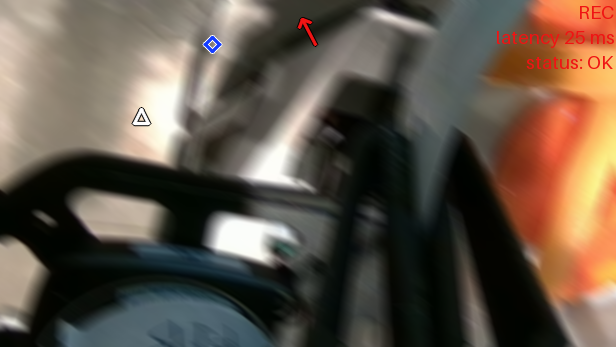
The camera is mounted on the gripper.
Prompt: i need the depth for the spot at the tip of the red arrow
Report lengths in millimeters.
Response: 1088 millimetres

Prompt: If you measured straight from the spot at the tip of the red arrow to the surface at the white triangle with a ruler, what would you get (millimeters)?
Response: 299 millimetres

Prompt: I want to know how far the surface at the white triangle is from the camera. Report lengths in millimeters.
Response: 1110 millimetres

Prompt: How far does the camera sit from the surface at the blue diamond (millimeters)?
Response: 1085 millimetres

